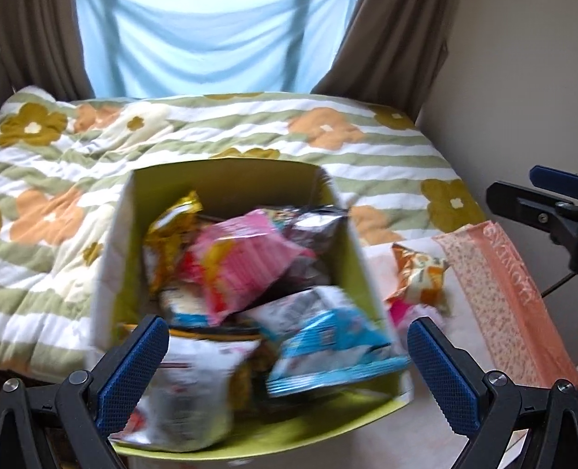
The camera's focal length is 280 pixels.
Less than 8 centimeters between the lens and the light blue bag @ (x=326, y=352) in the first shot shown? no
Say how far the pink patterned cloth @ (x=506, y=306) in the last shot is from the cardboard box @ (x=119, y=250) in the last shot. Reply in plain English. The straight-line distance between the pink patterned cloth @ (x=506, y=306) in the last shot and the cardboard box @ (x=119, y=250) in the last shot is 60.2 centimeters.
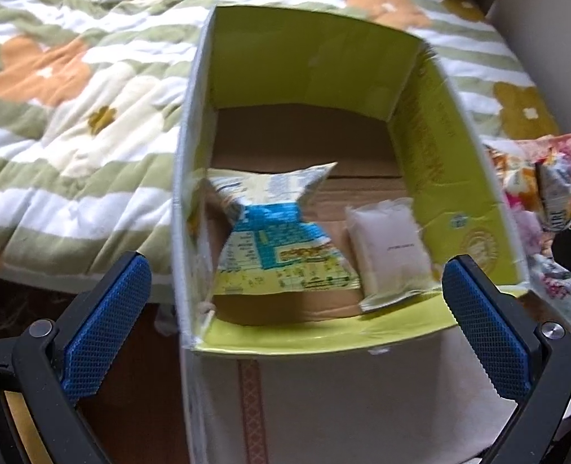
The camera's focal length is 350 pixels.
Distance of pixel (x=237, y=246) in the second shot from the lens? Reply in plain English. Along the camera's viewing axis, pixel (x=237, y=246) in the second shot is 25.5 centimeters out.
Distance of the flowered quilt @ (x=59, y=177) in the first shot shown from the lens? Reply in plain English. The flowered quilt @ (x=59, y=177) in the first shot shown lies at roughly 63.7 centimeters from the camera.
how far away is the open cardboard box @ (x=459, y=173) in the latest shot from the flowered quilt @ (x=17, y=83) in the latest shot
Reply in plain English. In the real scene, the flowered quilt @ (x=17, y=83) in the latest shot and the open cardboard box @ (x=459, y=173) in the latest shot are separated by 76.8 centimeters, point to point.
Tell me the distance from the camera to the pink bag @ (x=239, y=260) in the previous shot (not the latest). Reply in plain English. The estimated depth of the pink bag @ (x=239, y=260) in the previous shot (not the latest) from the camera is 23.8 centimeters.
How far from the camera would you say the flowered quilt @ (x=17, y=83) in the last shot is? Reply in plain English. In camera coordinates, the flowered quilt @ (x=17, y=83) in the last shot has a depth of 49.3 centimeters.
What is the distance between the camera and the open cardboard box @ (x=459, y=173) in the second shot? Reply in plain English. The range from the camera to the open cardboard box @ (x=459, y=173) in the second shot is 29.4 centimeters.
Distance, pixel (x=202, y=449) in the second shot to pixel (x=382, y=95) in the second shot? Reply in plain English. The distance of pixel (x=202, y=449) in the second shot from pixel (x=382, y=95) in the second shot is about 41.1 centimeters.
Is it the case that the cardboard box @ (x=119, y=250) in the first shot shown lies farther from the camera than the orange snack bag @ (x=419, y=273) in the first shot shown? no
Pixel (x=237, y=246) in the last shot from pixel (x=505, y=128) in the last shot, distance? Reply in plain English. A string stretched from pixel (x=237, y=246) in the last shot to pixel (x=505, y=128) in the last shot would measure 78.9 centimeters.
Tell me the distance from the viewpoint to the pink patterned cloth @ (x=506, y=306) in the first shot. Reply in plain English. The camera is separated from the pink patterned cloth @ (x=506, y=306) in the first shot by 39.7 centimeters.
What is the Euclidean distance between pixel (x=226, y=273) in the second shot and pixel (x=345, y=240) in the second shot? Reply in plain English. Straight-line distance, pixel (x=226, y=273) in the second shot to pixel (x=345, y=240) in the second shot: 12.4 centimeters.
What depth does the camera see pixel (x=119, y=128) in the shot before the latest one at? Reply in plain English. Measured from the camera, pixel (x=119, y=128) in the shot before the latest one is 81.3 centimeters away.
